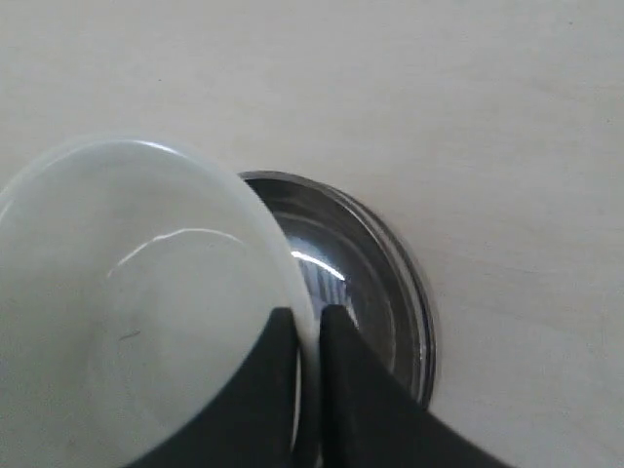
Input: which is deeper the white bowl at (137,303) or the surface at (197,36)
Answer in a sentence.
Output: The surface at (197,36) is the more distant one.
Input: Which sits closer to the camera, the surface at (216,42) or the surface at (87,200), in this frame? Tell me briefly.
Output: the surface at (87,200)
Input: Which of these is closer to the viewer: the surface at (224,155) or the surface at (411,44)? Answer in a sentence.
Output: It's the surface at (411,44).
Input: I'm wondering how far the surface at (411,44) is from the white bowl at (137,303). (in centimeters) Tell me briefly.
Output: Straight line: 20 cm.
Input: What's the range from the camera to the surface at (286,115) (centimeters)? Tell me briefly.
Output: 30 cm, roughly.
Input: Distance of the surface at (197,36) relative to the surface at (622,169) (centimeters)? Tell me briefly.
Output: Estimated: 27 cm.
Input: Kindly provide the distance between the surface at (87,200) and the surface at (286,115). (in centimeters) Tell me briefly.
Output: Best guess: 17 cm.
